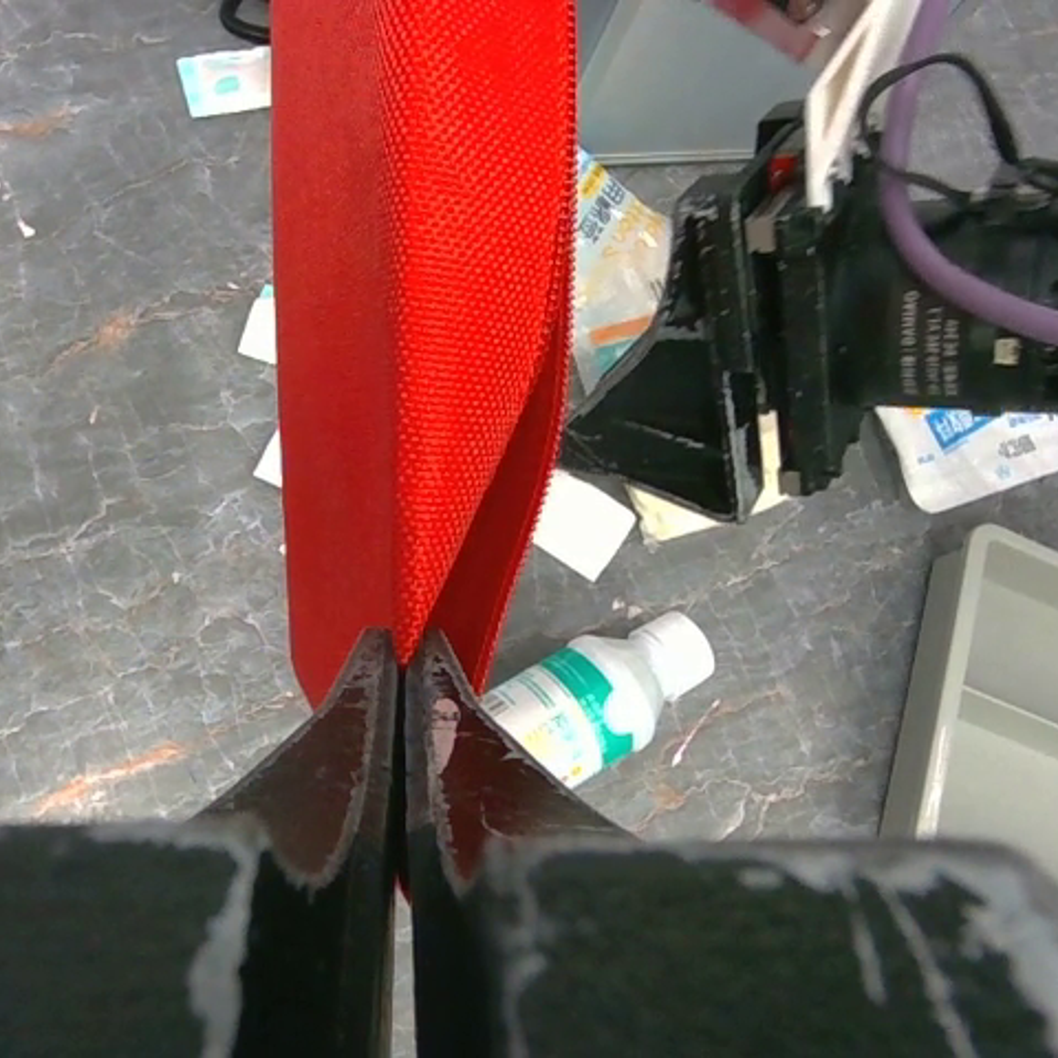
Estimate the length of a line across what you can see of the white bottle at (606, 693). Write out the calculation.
Physical span ≈ 4.4 cm
Edges: (574, 640), (639, 747)
Span in pixels = √((639 - 574)² + (747 - 640)²) = 125 px
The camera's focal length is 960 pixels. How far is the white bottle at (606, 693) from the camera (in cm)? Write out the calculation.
Depth = focal length × physical span / span in pixels = 960 × 4.4 / 125 = 33.8 cm
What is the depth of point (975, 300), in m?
0.224
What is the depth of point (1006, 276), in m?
0.228
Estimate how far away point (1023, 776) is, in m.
0.398
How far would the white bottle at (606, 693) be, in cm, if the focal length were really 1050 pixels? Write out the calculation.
Depth = focal length × physical span / span in pixels = 1050 × 4.4 / 125 = 37.0 cm
